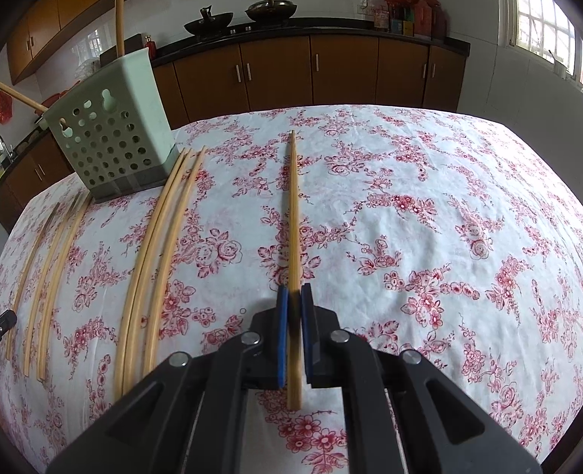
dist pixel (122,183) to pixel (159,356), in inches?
7.7 in
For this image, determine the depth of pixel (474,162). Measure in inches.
8.4 in
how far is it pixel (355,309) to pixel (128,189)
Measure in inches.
10.0 in
